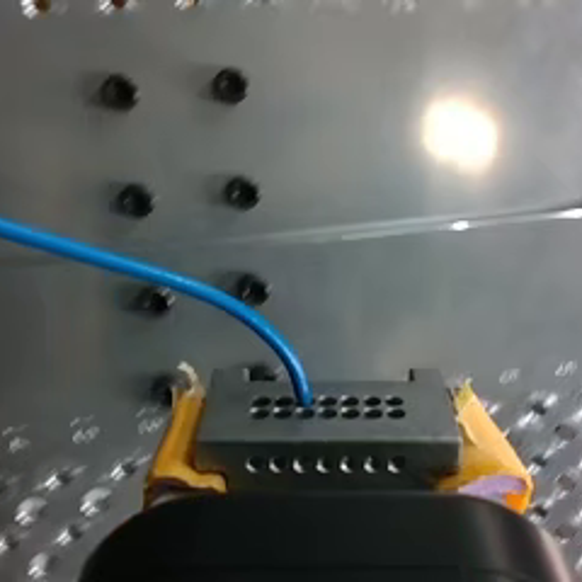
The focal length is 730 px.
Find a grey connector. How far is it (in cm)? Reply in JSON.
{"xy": [328, 420], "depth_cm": 11.7}
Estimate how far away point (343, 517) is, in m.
0.080
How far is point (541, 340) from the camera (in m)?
0.245
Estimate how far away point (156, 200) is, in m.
0.212
